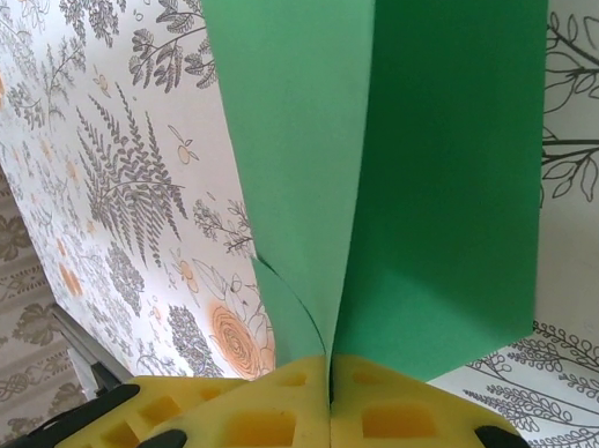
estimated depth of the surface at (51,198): 41 centimetres
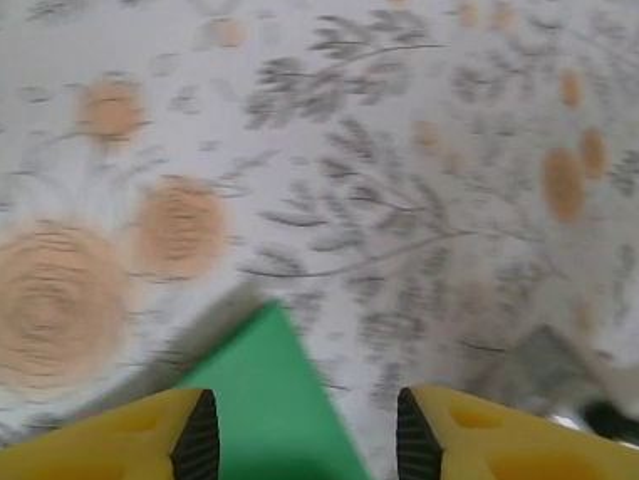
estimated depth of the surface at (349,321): 23 centimetres
